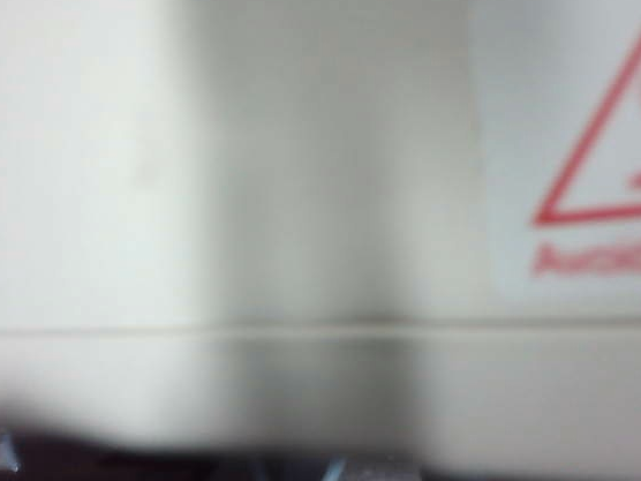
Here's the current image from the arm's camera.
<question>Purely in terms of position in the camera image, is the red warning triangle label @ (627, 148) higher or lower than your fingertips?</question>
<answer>In the camera image, the red warning triangle label @ (627, 148) appears higher than the fingertips.</answer>
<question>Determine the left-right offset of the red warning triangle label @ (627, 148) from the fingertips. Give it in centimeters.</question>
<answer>In the left-right direction, the red warning triangle label @ (627, 148) is displaced from the claw by 2.9cm to the right.</answer>
